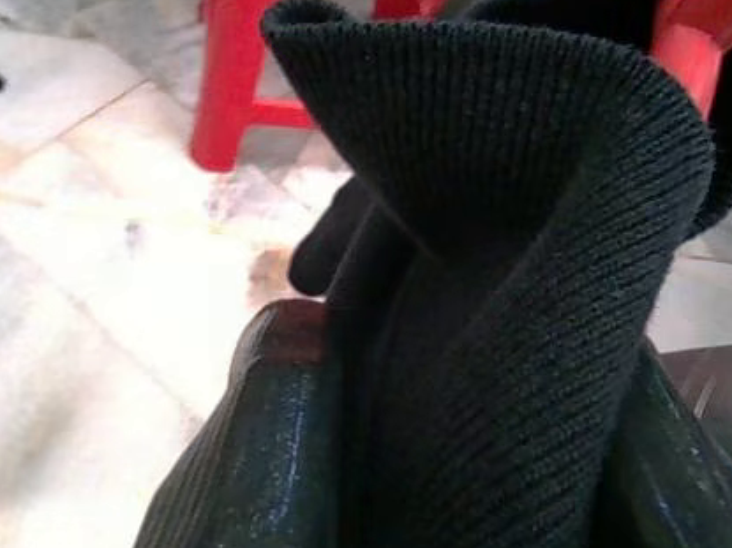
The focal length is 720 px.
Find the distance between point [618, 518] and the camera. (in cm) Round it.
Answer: 6 cm from the camera.
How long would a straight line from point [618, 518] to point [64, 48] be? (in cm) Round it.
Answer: 114 cm or so.
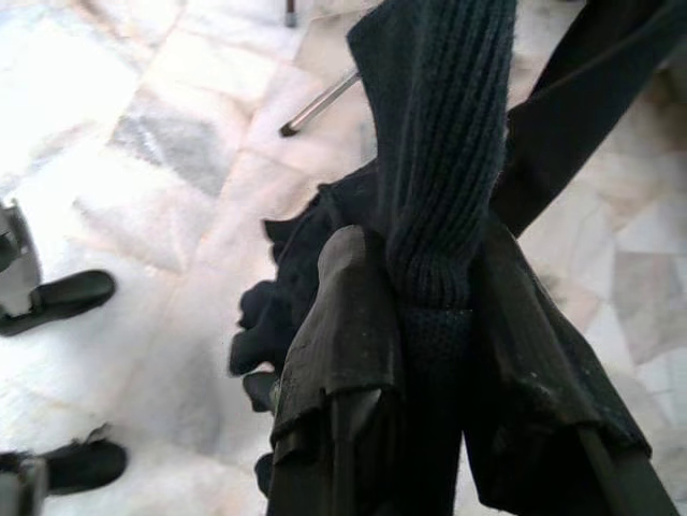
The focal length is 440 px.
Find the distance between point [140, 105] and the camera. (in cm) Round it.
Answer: 92 cm from the camera.
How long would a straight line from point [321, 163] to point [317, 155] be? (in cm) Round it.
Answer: 2 cm or so.
